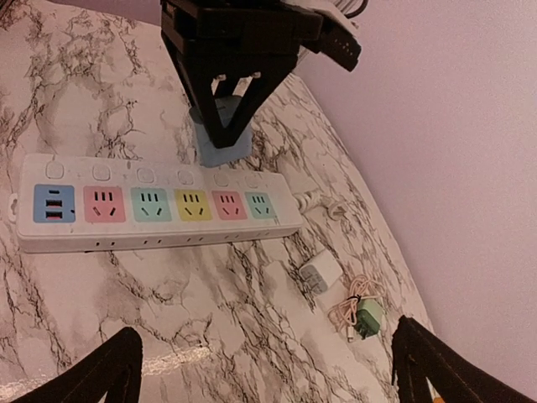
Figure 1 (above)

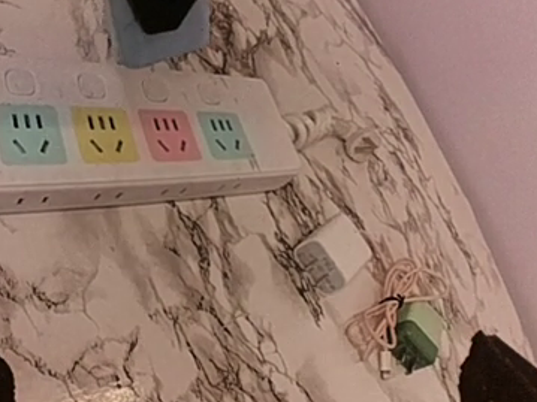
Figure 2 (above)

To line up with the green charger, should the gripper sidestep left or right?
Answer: right
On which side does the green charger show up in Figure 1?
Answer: right
